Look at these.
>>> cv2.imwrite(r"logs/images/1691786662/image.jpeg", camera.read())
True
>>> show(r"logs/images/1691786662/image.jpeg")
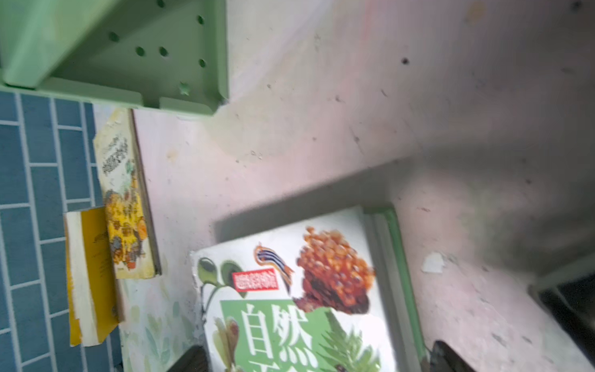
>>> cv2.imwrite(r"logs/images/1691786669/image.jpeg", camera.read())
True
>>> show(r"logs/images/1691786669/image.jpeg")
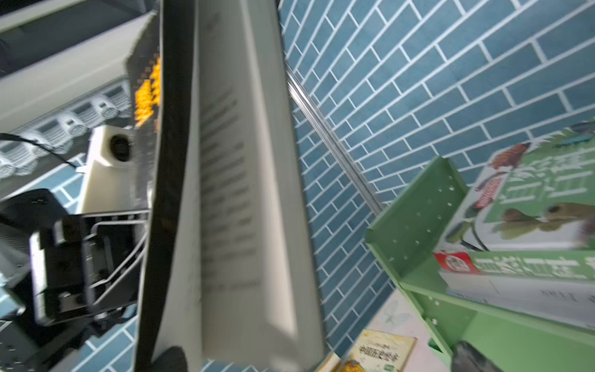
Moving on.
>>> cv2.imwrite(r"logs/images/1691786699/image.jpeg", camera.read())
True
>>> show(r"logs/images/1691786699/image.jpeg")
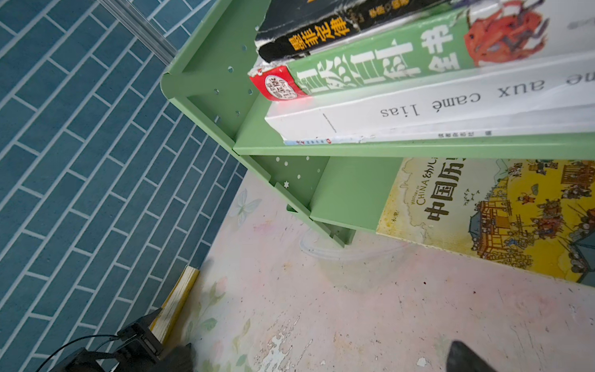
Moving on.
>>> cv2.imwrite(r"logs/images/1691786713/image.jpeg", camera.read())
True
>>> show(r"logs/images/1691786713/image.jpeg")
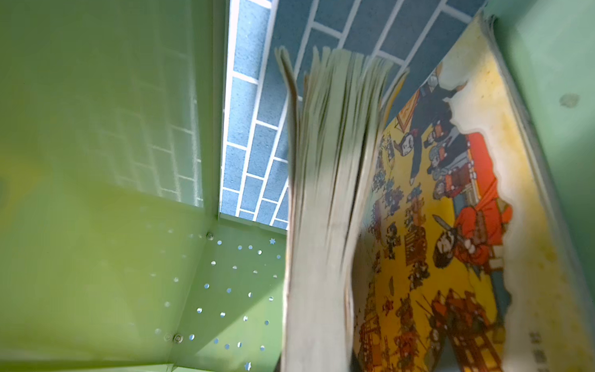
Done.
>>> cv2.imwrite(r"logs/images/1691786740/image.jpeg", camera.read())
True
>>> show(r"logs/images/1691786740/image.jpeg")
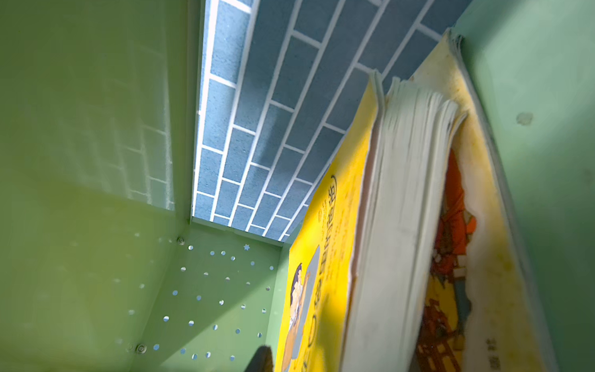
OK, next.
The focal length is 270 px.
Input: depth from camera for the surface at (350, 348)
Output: 70 mm
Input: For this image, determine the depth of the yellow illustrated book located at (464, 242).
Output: 100 mm
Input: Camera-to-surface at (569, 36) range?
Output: 92 mm
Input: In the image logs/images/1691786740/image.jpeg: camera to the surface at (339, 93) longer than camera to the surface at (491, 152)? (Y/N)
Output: Y
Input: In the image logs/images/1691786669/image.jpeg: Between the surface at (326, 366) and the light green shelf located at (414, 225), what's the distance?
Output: 514 mm
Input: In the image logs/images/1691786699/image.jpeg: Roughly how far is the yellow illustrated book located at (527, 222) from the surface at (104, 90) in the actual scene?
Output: 775 mm
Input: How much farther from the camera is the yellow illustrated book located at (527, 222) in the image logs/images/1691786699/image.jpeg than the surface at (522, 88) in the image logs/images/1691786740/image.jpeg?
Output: 122 mm
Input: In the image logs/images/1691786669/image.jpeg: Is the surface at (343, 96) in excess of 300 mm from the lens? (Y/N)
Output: Y
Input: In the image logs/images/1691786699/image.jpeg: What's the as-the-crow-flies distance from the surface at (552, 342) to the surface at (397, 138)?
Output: 296 mm
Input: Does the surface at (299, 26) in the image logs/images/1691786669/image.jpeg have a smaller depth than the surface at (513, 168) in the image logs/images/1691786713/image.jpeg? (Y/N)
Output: N
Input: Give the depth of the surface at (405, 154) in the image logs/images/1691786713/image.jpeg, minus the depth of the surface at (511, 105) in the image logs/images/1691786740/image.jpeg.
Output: 74 mm
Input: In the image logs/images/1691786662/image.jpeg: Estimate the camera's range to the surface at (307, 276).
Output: 150 mm
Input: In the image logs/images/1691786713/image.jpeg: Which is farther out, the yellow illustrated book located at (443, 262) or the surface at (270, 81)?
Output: the surface at (270, 81)
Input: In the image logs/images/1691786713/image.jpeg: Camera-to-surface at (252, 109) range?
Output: 422 mm
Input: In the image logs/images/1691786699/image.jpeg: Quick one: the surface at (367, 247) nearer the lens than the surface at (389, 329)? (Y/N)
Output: N
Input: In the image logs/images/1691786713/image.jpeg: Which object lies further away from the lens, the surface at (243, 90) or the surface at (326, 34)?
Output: the surface at (243, 90)
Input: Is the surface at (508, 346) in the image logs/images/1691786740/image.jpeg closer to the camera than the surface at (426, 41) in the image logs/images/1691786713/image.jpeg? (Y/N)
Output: Y
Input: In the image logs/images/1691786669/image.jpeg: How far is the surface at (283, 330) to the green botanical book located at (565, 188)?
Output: 265 mm
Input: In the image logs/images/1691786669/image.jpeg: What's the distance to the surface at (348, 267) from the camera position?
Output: 861 mm
